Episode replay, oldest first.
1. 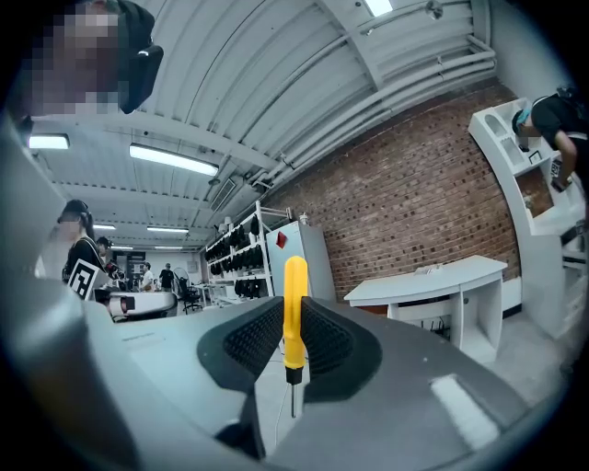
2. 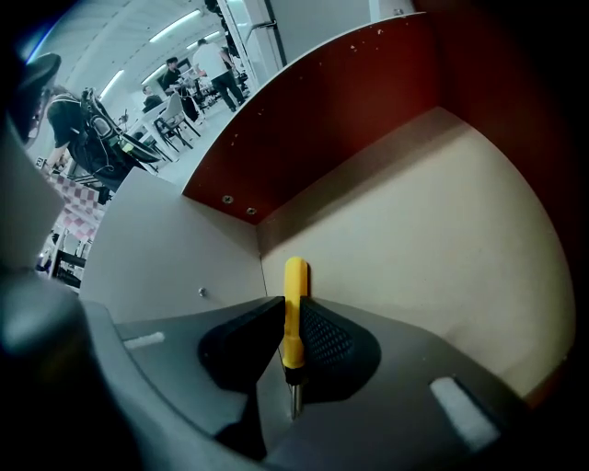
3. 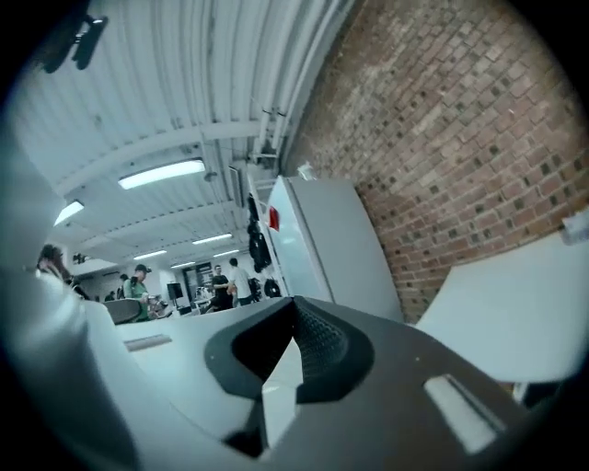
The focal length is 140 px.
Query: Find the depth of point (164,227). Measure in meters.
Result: 2.92 meters
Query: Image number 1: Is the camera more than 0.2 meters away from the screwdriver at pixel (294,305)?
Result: no
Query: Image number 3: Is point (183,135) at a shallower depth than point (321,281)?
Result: no
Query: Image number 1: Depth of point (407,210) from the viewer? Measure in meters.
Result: 1.21 meters
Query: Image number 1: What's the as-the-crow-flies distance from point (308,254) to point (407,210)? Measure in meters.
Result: 1.18 meters
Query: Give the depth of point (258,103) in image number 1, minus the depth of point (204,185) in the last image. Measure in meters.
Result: -1.11 meters
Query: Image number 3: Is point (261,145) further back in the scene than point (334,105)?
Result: yes
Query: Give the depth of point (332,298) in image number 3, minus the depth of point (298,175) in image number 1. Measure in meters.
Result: -1.75 meters
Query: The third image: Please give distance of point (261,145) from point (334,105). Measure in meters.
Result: 1.02 meters
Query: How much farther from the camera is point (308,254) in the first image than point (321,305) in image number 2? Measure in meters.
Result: 1.32 meters
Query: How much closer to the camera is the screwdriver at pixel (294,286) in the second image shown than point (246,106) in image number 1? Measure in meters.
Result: 1.23 meters
